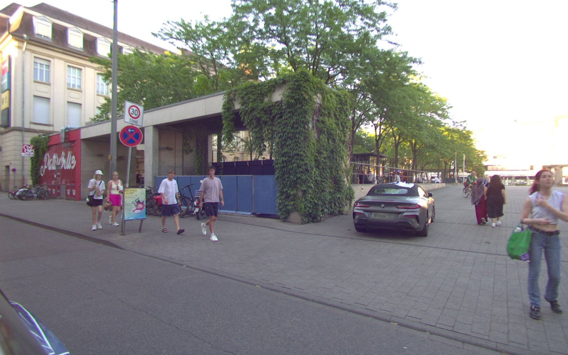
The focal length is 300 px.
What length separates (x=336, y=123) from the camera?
1232 cm

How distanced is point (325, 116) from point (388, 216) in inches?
201

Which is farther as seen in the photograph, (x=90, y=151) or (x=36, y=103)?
(x=36, y=103)

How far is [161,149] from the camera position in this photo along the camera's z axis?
54.8ft

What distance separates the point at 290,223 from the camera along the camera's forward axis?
34.2ft

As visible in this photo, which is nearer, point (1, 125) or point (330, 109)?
point (330, 109)

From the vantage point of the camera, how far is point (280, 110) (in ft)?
34.6

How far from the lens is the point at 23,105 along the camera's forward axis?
34436mm

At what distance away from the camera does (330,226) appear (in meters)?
10.1

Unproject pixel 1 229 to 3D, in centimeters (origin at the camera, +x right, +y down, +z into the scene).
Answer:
(-936, 168, 998)

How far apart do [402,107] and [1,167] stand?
46.1 m

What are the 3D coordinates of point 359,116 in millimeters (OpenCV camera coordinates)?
(3638, -2831, 14704)

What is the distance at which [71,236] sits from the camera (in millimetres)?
8769

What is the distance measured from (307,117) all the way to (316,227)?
11.7 feet

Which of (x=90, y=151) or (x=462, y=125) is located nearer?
(x=90, y=151)

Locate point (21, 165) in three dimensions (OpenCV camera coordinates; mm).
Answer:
(-29953, -1366, 34244)

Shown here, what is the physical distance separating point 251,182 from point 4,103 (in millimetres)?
43206

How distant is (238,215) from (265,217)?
1075mm

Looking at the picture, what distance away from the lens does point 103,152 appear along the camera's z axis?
72.9 feet

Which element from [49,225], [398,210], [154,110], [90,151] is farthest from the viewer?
[90,151]

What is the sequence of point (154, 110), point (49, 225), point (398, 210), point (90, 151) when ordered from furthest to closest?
point (90, 151) → point (154, 110) → point (49, 225) → point (398, 210)

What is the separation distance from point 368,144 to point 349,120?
36861mm

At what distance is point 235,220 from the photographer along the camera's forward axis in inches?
433
